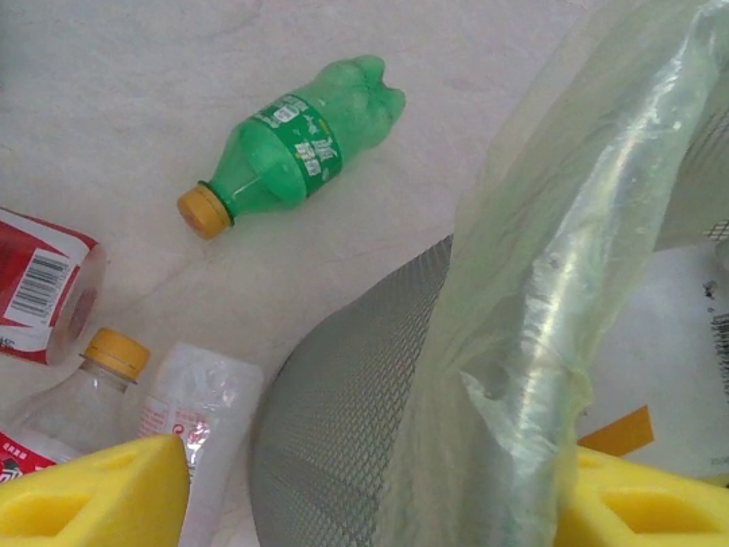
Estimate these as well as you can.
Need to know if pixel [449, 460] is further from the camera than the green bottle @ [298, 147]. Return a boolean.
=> false
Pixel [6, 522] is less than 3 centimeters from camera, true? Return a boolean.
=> false
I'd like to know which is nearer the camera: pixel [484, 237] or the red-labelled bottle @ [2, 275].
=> pixel [484, 237]
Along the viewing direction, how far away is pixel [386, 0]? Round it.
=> roughly 43 centimeters
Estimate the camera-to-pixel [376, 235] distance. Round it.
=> roughly 38 centimeters
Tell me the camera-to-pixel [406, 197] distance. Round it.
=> roughly 39 centimeters
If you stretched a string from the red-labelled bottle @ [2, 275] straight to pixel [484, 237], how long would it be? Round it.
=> roughly 24 centimeters
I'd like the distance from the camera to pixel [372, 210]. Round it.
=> roughly 38 centimeters
